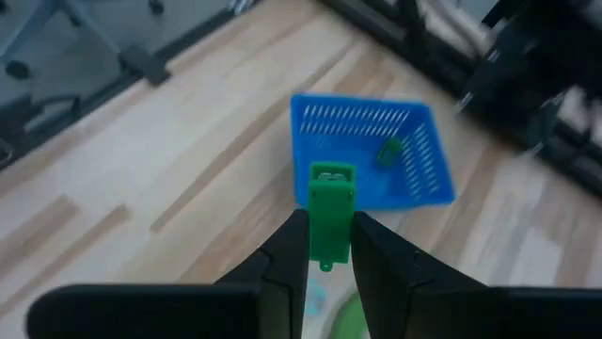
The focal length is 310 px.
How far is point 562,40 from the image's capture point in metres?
0.30

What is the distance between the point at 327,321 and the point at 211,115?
24.0 cm

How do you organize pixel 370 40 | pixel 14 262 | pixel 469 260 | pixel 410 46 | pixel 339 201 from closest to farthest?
pixel 339 201
pixel 14 262
pixel 469 260
pixel 410 46
pixel 370 40

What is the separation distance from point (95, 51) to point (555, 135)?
1.53 m

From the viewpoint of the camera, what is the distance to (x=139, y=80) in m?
0.34

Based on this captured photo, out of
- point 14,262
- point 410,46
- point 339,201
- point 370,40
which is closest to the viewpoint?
point 339,201

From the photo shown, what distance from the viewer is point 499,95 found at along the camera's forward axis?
0.39m

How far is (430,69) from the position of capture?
0.41 m

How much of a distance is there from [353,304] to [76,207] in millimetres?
259

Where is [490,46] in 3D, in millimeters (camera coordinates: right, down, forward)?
(295, -197, 477)

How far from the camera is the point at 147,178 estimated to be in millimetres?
295

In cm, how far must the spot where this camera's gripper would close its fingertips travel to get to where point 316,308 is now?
19.0

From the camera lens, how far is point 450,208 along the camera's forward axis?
0.35 m

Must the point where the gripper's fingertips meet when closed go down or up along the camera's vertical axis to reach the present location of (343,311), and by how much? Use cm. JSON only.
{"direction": "down", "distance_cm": 10.4}

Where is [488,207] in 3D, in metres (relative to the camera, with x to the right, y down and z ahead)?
(0.218, 0.042, 0.358)

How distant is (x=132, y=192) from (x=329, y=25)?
0.34 meters

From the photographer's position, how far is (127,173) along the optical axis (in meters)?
0.29

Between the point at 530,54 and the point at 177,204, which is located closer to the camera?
the point at 177,204

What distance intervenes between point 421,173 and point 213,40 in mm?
295

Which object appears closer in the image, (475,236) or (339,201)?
(339,201)

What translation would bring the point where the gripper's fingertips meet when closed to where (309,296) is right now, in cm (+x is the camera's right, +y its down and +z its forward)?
(-0.5, 9.1, 15.9)

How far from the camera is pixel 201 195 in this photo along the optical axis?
0.30 meters

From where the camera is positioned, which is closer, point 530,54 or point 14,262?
point 14,262

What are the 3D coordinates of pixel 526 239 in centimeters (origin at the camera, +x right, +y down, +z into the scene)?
(25.7, 7.8, 34.9)

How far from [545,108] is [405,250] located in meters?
0.43

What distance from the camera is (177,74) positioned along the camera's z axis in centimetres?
35.0

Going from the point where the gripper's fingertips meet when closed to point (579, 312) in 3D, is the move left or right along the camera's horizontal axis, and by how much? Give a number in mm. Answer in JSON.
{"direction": "right", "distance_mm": 22}
